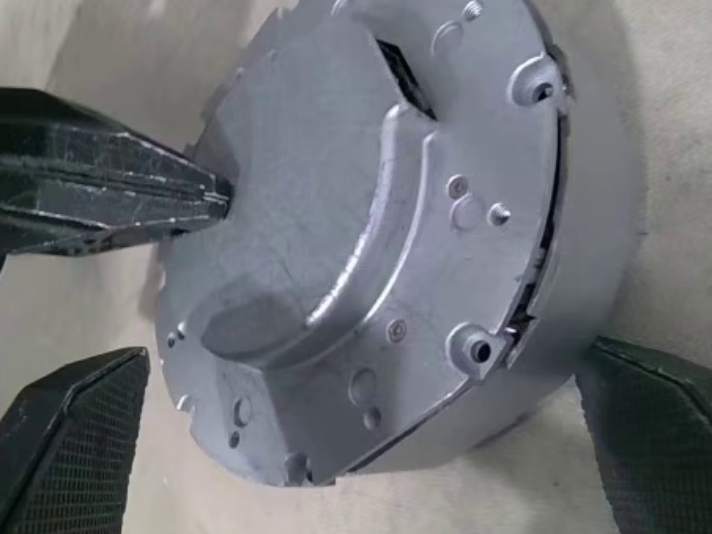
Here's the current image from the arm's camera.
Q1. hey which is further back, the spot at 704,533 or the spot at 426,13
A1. The spot at 426,13

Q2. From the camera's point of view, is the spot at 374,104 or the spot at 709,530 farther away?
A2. The spot at 374,104

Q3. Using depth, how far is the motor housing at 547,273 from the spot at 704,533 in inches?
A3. 1.3 inches

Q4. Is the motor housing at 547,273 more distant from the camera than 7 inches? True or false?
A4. False

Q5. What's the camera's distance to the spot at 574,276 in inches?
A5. 3.3 inches

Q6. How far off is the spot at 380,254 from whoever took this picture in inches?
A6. 3.7 inches

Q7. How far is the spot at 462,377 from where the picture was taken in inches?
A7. 3.2 inches

